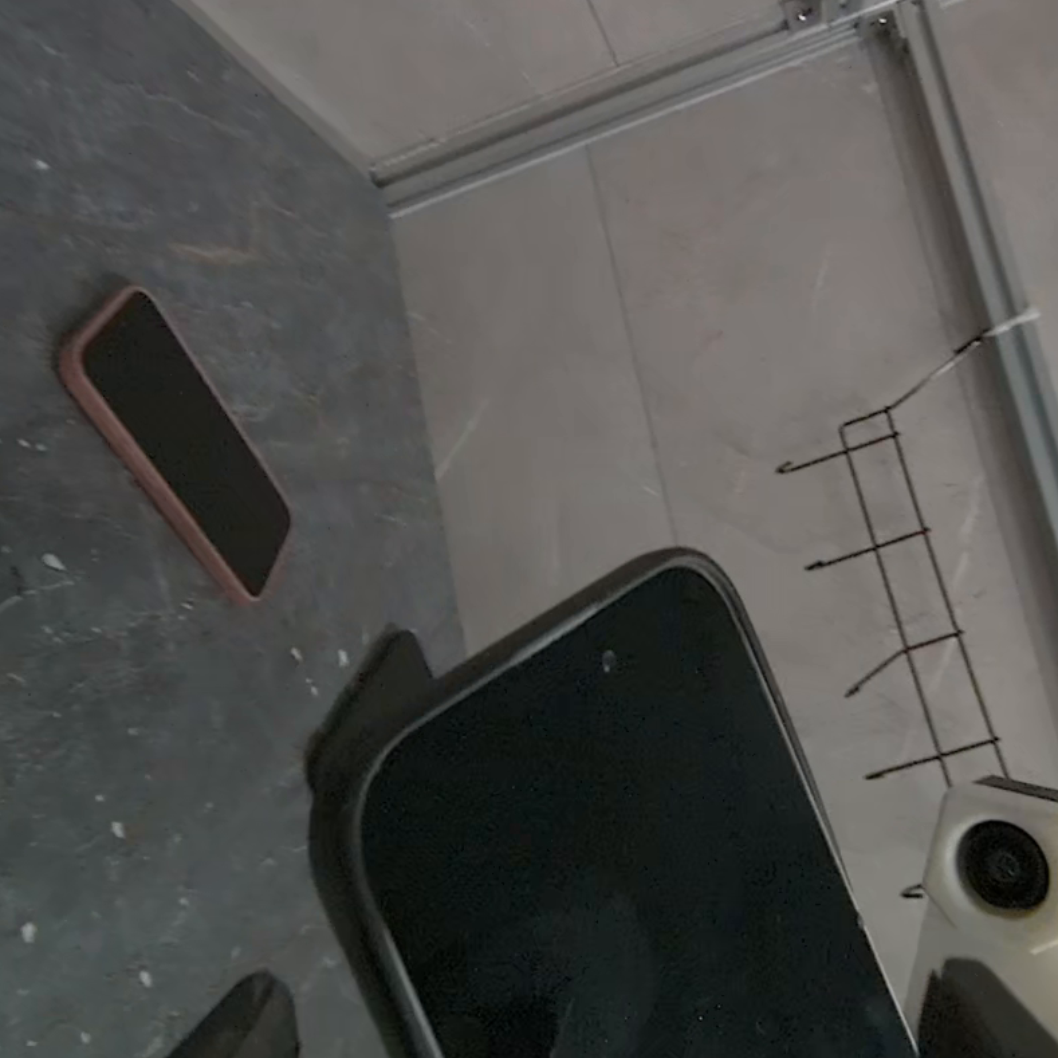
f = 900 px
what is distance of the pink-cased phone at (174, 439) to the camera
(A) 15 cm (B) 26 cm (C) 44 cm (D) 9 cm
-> C
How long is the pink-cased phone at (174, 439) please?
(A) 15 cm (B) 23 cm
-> A
